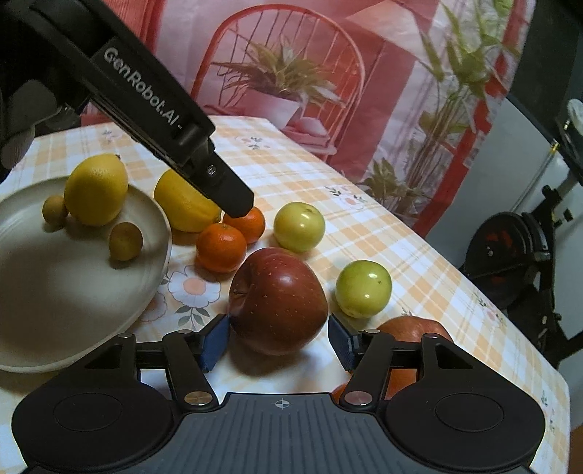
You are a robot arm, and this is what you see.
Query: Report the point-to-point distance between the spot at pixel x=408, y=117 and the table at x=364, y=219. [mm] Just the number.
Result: 518
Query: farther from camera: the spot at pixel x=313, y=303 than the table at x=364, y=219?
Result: No
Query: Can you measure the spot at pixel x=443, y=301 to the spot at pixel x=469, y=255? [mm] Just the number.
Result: 1205
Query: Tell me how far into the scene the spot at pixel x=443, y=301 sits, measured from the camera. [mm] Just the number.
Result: 273
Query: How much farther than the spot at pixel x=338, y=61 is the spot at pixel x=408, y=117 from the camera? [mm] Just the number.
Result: 108
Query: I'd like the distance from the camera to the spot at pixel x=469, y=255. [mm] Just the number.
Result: 1170
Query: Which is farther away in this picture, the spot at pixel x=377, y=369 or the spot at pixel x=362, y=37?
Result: spot at pixel x=362, y=37
